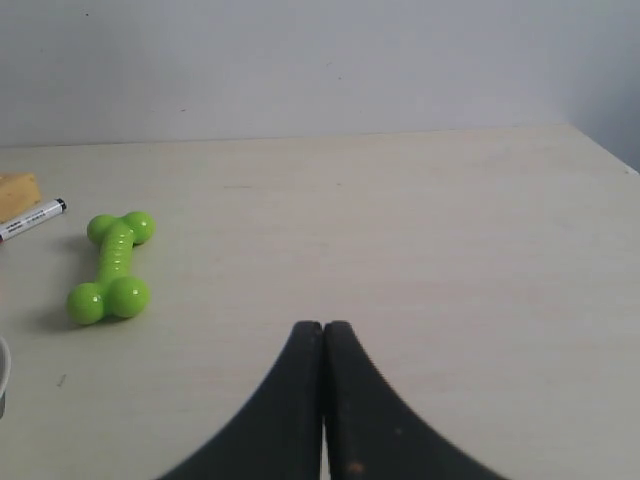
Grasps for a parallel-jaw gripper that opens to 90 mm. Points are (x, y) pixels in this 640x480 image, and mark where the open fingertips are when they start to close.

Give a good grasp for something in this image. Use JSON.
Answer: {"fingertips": [[89, 275], [146, 267]]}

